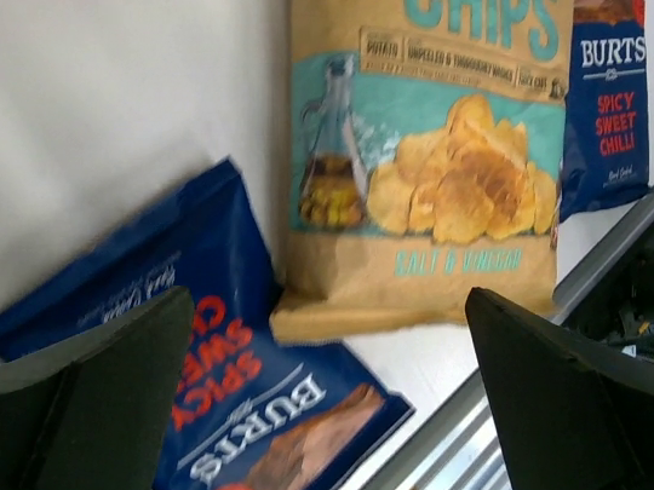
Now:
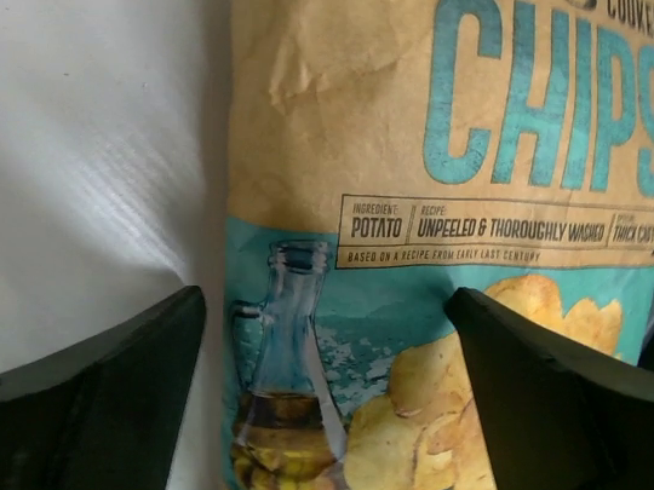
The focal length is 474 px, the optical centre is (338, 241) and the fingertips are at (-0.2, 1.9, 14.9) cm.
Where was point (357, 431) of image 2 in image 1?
[375, 181]
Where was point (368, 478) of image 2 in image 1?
[382, 211]
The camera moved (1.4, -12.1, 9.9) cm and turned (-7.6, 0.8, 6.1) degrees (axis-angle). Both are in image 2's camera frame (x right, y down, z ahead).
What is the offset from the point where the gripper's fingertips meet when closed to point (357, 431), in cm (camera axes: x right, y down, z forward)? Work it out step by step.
Same point in image 1: (375, 181)
Lens distortion: small
Without the rotation = (375, 181) rotated by (7.6, -0.8, -6.1) degrees = (359, 112)
Disparity in y = 112 − 431 = -319 px
Pixels from centre = 112 − 241 = -129 px
Depth = (focal length × move down − pixels from centre × move ahead) ÷ disparity = (474 × (-12.1) − (-129) × 9.9) ÷ (-319) = (-5735.4 − (-1277.1)) ÷ (-319) = -4458.3 ÷ (-319) = 14.0 cm
Right of the camera = (x − centre x) × depth ÷ focal length = (357 − 338) × 14.0 ÷ 474 = 0.6 cm
Down from the camera = (y − centre y) × depth ÷ focal length = (431 − 241) × 14.0 ÷ 474 = 5.6 cm
Offset = (right, down, depth) − fingertips = (0.6, 5.6, 14.0) − (-0.2, 1.9, 14.9) = (0.8, 3.7, -0.9) cm
Is that point where the fingertips would close? maybe
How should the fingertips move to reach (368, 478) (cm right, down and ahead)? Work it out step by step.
Same point in image 1: (382, 211)
Lens distortion: small
Without the rotation = (382, 211) rotated by (7.6, -0.8, -6.1) degrees = (369, 143)
Disparity in y = 143 − 478 = -335 px
Pixels from centre = 143 − 241 = -98 px
Depth = (focal length × move down − pixels from centre × move ahead) ÷ disparity = (474 × (-12.1) − (-98) × 9.9) ÷ (-335) = (-5735.4 − (-970.2)) ÷ (-335) = -4765.2 ÷ (-335) = 14.2 cm
Right of the camera = (x − centre x) × depth ÷ focal length = (368 − 338) × 14.2 ÷ 474 = 0.9 cm
Down from the camera = (y − centre y) × depth ÷ focal length = (478 − 241) × 14.2 ÷ 474 = 7.1 cm
Offset = (right, down, depth) − fingertips = (0.9, 7.1, 14.2) − (-0.2, 1.9, 14.9) = (1.1, 5.2, -0.7) cm
Is that point where the fingertips would close? no
